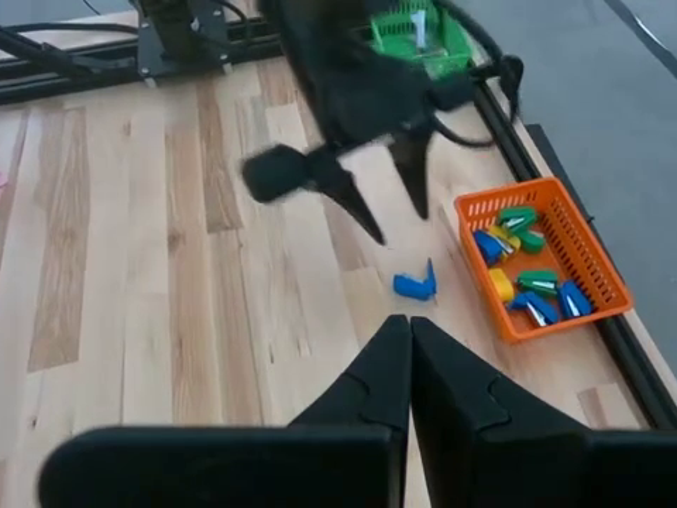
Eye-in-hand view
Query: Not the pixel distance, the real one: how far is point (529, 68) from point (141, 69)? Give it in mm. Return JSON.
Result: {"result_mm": 1758}
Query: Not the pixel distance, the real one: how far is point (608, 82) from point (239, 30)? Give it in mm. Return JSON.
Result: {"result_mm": 1762}
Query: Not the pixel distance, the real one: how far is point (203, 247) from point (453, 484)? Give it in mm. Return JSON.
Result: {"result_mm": 469}
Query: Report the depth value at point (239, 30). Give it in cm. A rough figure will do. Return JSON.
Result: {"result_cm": 68}
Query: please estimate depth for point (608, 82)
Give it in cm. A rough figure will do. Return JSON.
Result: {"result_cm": 184}
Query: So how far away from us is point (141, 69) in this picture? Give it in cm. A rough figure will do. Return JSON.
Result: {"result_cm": 64}
